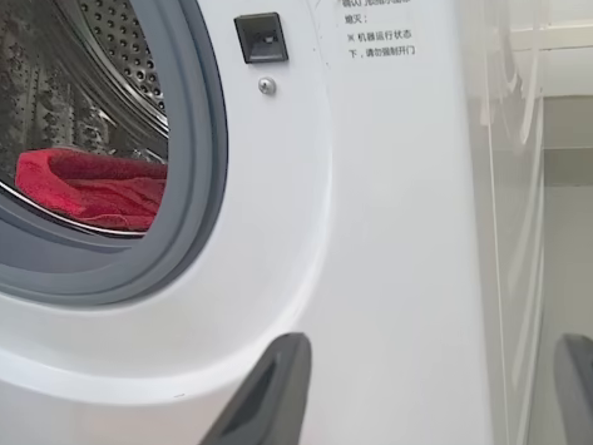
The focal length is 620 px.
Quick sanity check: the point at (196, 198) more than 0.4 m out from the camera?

nope

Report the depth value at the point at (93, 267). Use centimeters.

42.0 cm

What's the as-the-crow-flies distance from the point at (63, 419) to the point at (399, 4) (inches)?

16.2 in

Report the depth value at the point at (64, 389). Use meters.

0.474 m

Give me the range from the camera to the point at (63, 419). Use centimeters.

49.4 cm

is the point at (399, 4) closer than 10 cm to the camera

nope

